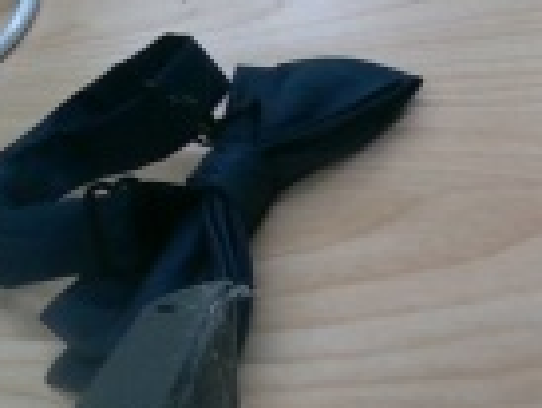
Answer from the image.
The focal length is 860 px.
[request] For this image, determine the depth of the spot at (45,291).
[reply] Along the camera's viewing axis, the spot at (45,291) is 22.3cm out.
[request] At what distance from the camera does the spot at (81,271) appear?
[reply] The depth of the spot at (81,271) is 19.7cm.
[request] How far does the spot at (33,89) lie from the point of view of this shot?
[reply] The spot at (33,89) lies at roughly 30.6cm from the camera.
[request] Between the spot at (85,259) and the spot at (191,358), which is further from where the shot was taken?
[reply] Of the spot at (191,358) and the spot at (85,259), the more distant from the viewpoint is the spot at (85,259).
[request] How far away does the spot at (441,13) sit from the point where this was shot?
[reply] The estimated depth of the spot at (441,13) from the camera is 26.3cm.
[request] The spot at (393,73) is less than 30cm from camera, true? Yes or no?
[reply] Yes.
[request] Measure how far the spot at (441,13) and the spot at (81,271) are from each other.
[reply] The spot at (441,13) and the spot at (81,271) sit about 13.5cm from each other.
